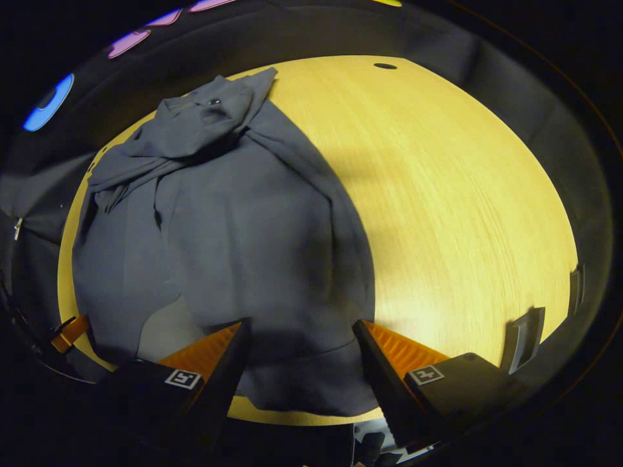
(1) Looking at this photo, what's the depth of the surface at (x=396, y=112) in centimeters? Number only.
Solution: 21.9
(2) how far behind the counter @ (x=451, y=194), depth-wise, is the surface at (x=206, y=182) in centimeters? Number only.
Solution: 3.8
(3) Depth to the surface at (x=198, y=374), please. I need it in centimeters. Number only.
Solution: 6.1
(4) Estimate the distance between the camera and the surface at (x=446, y=224). I need it in centimeters. Number only.
Solution: 15.5
(5) How far is the surface at (x=446, y=224) from the counter @ (x=451, y=194) in centimeters? Number only.
Solution: 3.8
(6) Find the real distance, not the image one, between the surface at (x=368, y=158) and the surface at (x=206, y=182). I need it in centimeters. Number only.
Solution: 17.4
(7) I want to know how far the surface at (x=183, y=213) is from the camera. I need it in centimeters. Number only.
Solution: 19.0
(8) Distance from the surface at (x=183, y=213) to the surface at (x=198, y=374) in centimeters? Number only.
Solution: 18.2
